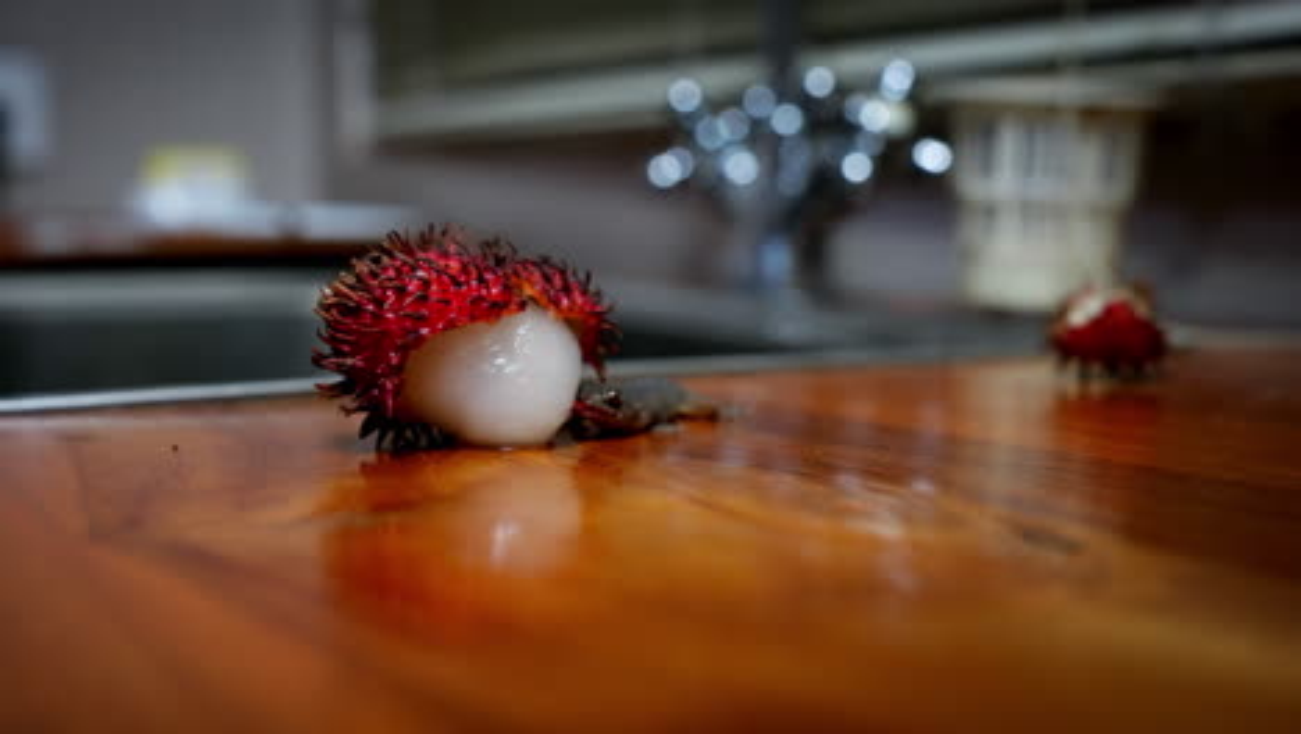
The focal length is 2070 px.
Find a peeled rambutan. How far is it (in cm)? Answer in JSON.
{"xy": [460, 340], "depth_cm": 36.1}
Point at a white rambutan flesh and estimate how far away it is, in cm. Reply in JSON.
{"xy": [496, 379], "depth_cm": 36.4}
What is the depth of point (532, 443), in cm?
37.3
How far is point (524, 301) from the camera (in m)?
0.363
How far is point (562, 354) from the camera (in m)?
0.369
